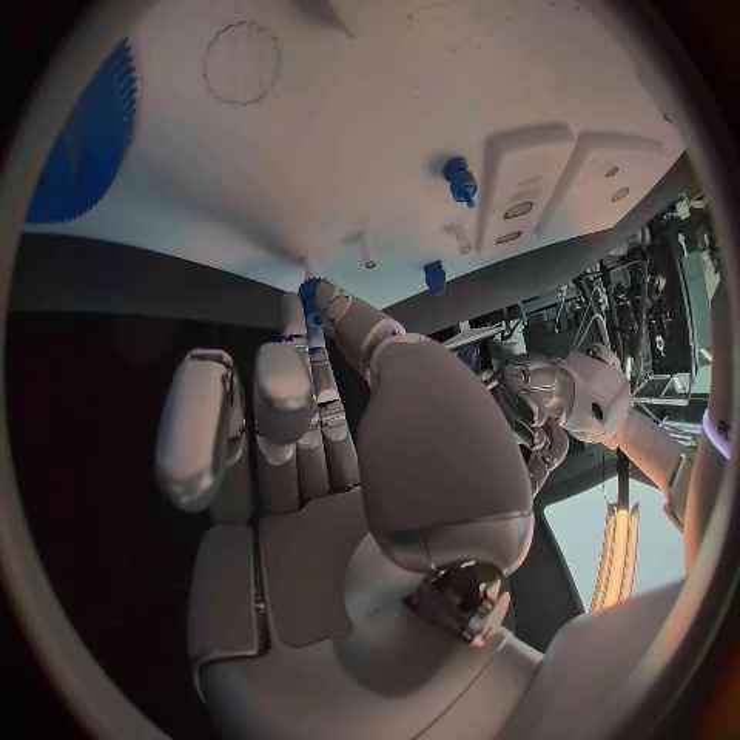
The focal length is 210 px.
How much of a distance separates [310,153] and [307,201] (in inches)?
0.94

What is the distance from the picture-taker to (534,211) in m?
0.11

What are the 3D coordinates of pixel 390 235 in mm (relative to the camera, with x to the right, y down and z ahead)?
(18, -74, 131)

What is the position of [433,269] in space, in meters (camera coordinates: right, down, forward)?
(0.065, -0.075, 0.179)

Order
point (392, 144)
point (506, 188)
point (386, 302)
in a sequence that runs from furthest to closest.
1. point (386, 302)
2. point (506, 188)
3. point (392, 144)

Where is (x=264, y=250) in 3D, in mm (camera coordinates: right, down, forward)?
(-59, -57, 108)

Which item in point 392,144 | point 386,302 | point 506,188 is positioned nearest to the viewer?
point 392,144

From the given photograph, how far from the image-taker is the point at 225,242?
0.293ft

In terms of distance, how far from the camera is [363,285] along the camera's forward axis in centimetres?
19.6

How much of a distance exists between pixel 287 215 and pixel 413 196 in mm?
70

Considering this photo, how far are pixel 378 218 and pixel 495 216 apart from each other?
0.277ft

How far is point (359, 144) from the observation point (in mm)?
66

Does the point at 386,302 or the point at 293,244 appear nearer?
the point at 293,244

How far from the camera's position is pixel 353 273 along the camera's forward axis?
16.8 cm

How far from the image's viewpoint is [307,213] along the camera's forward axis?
0.10 m

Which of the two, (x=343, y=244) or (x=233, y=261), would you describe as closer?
(x=233, y=261)

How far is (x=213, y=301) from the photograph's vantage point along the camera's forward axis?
14.5 cm

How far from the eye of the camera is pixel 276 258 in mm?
118

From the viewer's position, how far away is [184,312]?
13.8 cm

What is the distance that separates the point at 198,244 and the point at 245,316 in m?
0.12

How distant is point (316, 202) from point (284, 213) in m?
0.02

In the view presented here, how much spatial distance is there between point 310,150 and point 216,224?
5.3 centimetres
